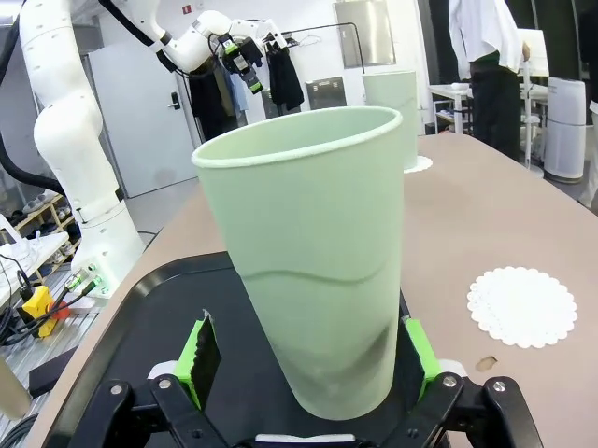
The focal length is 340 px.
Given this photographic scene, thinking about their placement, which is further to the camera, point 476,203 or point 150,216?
point 150,216

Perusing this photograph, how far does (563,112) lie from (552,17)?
8.076 ft

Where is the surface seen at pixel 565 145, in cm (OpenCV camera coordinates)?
(211.1, -71.5, 209.2)

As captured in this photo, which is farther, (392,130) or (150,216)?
(150,216)

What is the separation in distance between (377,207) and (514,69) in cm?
198.4

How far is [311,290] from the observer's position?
0.409 ft

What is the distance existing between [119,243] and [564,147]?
9.795ft

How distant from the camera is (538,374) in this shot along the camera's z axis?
0.553 ft

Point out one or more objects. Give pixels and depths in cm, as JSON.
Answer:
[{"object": "empty coaster", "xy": [520, 306], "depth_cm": 22.4}]

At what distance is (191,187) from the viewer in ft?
12.05

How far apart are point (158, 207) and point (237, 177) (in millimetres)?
3531

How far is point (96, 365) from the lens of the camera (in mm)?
237

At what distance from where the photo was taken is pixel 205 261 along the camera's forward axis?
0.36 metres

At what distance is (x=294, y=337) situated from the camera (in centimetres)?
14.4

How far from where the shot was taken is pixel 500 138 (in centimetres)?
176.5

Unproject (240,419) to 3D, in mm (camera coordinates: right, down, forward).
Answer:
(-39, 115, 186)

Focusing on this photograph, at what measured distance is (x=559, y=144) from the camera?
7.036ft
